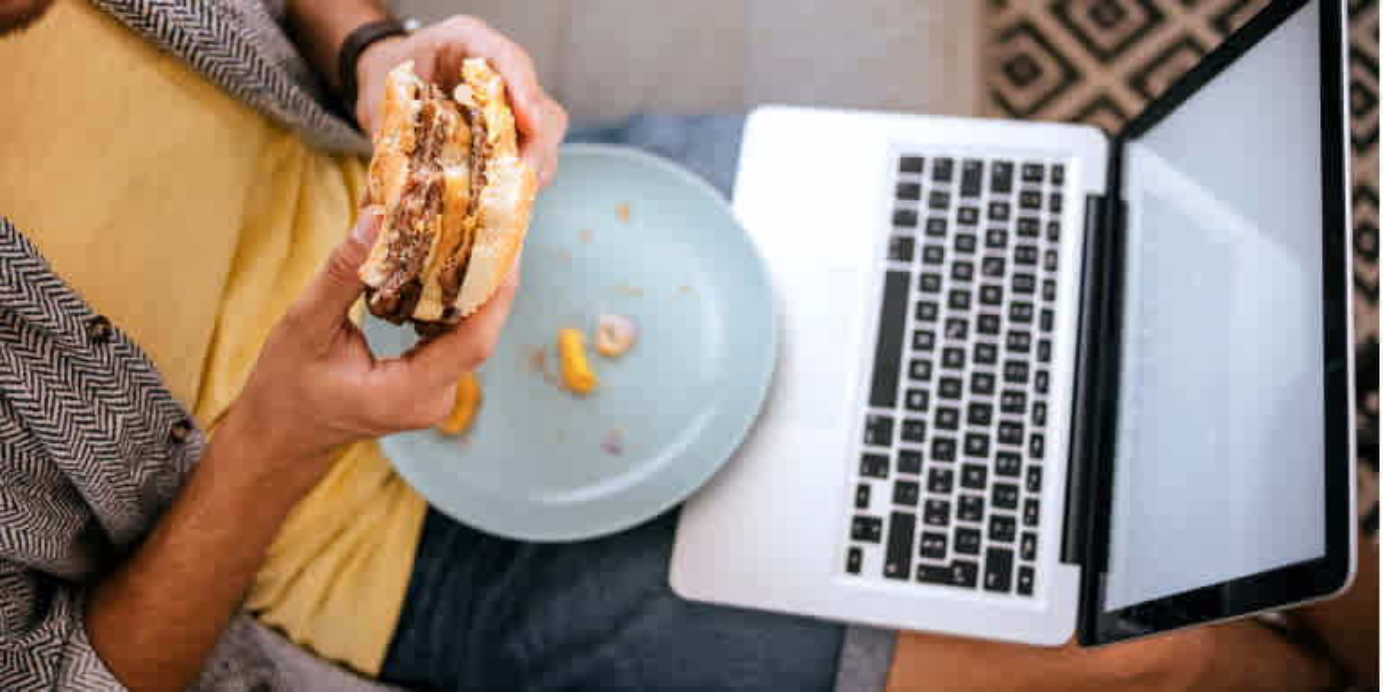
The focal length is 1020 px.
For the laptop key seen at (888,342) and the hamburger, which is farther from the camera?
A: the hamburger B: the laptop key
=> B
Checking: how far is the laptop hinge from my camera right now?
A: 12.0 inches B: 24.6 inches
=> B
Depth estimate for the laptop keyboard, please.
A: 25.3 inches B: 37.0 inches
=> A
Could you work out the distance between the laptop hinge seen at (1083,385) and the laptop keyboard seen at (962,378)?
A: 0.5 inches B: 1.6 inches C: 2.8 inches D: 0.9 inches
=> C
